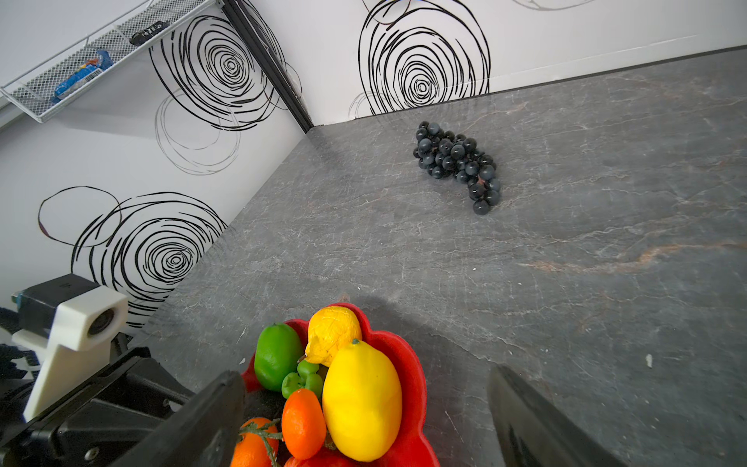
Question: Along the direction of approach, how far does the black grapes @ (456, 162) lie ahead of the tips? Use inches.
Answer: 12.0 inches or so.

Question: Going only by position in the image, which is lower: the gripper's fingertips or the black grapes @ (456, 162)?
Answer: The gripper's fingertips are lower in the image.

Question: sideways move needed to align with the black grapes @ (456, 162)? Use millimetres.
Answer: From here, 133 millimetres right.

